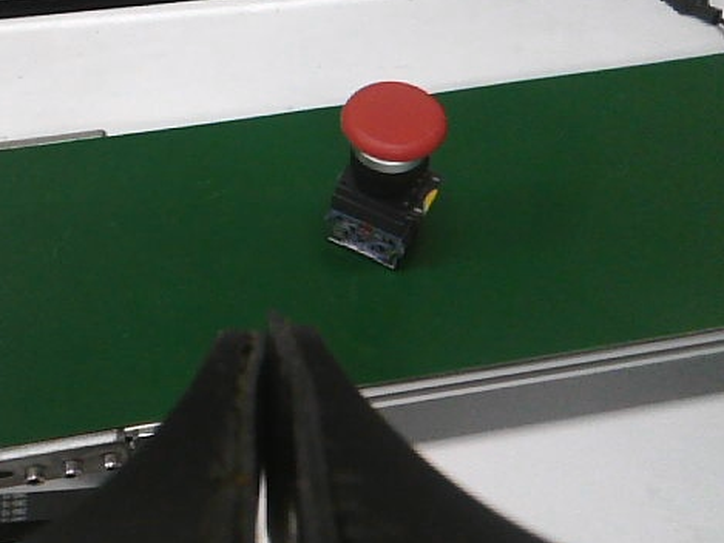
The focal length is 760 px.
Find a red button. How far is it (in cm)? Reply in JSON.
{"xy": [394, 122], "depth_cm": 27.6}
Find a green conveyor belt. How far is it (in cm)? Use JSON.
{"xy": [590, 222], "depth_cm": 33.8}
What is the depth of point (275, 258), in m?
0.330
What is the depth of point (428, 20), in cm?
52.8
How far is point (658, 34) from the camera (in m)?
0.515
